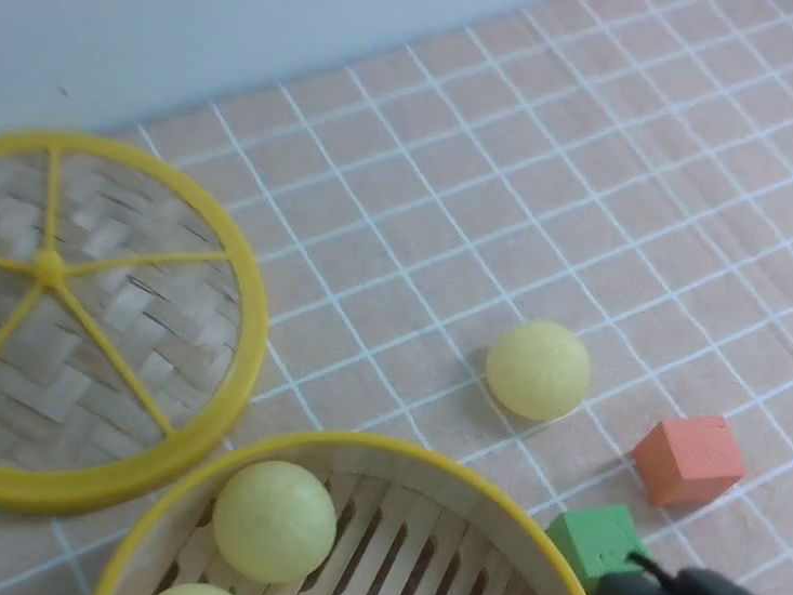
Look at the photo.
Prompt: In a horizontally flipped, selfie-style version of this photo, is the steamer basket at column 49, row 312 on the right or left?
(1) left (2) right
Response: 2

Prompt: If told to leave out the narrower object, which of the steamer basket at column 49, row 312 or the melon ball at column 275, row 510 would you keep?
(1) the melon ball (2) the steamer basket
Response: 2

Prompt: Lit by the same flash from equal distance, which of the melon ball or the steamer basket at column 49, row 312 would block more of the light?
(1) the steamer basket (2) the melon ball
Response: 1

